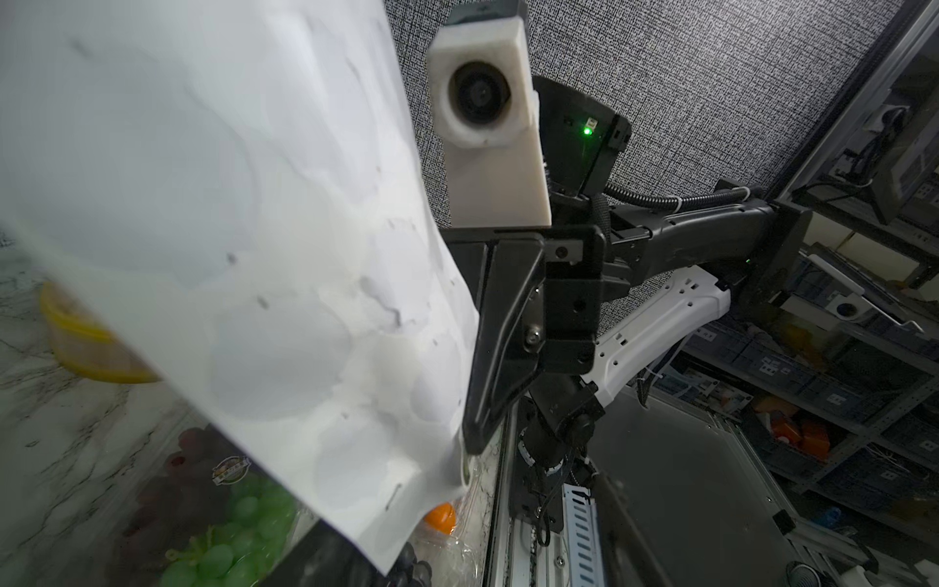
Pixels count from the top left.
**Question:** Looking through the gripper camera, what's the vertical distance between the gripper's aim line and the thin white sticker sheet @ (x=213, y=188)? A rough figure will do.
**Answer:** 82 millimetres up

**Question:** Horizontally speaking, is the thin white sticker sheet @ (x=213, y=188) right of the tool tip? (Y/N)
**Answer:** N

